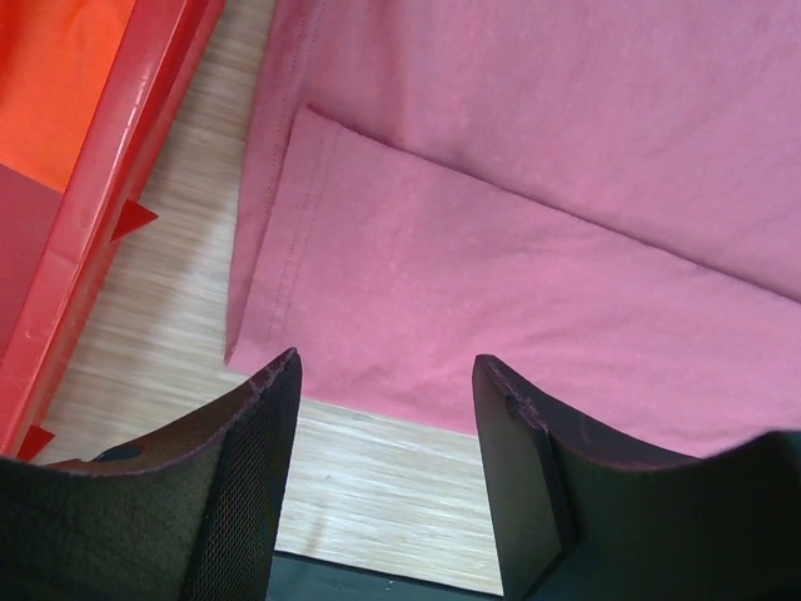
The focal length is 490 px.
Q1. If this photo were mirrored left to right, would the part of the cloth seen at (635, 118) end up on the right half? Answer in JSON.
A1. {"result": "no"}

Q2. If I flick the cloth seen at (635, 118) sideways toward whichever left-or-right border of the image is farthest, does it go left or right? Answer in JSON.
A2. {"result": "left"}

